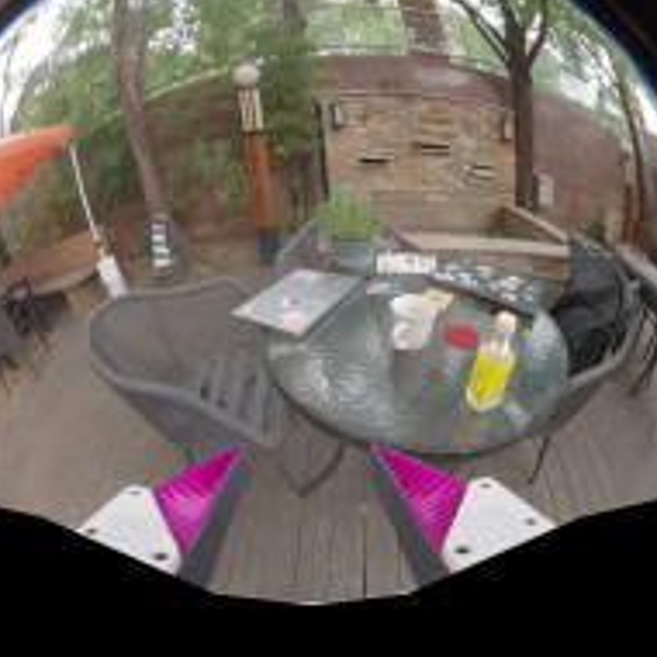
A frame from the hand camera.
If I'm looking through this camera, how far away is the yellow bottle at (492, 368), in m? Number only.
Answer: 0.426
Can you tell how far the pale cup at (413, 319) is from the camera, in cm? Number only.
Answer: 55.6
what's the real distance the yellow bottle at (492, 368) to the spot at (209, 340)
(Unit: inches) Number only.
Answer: 38.4
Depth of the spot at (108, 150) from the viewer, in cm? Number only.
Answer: 233.8
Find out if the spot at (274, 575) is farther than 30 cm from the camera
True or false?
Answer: true
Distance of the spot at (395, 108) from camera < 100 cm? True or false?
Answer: false
